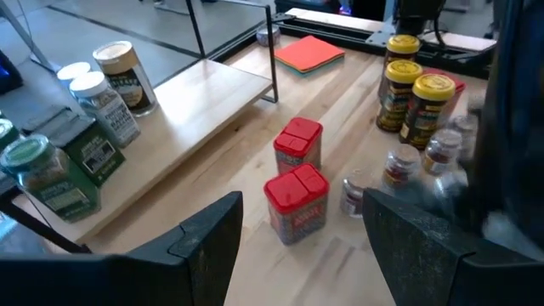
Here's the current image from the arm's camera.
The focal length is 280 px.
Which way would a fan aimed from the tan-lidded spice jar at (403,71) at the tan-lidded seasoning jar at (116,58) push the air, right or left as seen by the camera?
Left
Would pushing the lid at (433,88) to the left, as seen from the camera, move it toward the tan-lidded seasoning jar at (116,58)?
Yes
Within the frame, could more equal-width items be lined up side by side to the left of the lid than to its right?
Yes
